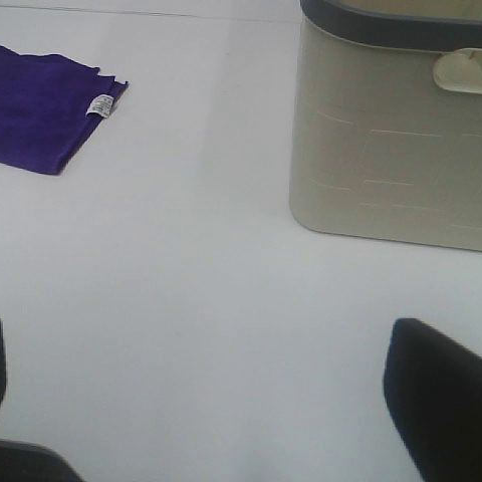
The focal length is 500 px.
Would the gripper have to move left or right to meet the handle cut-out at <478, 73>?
Easy: right.
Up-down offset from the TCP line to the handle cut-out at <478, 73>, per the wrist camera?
A correction of 4.7 cm up.
